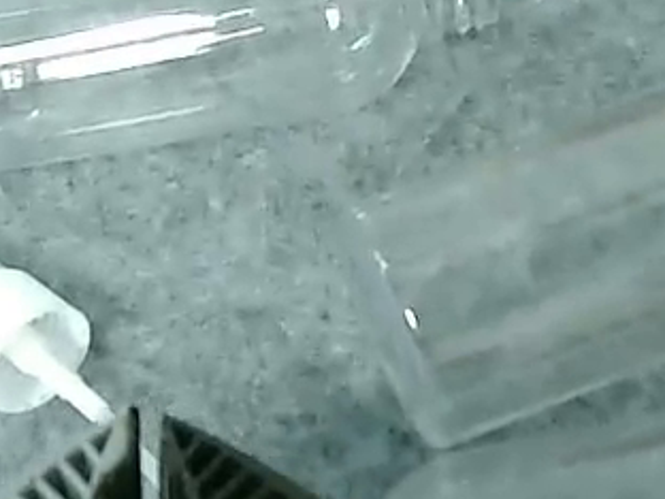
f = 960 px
What's the distance from my viewpoint to the open-necked bottle near <195, 24>? Roughly is fine. -> 0.20 m
Please tell me the depth of point <361, 167> as seen from the camera. Roughly is fine. -> 0.18 m
Find the distance between point <114, 101> and the camera. Roughly is fine. -> 0.20 m
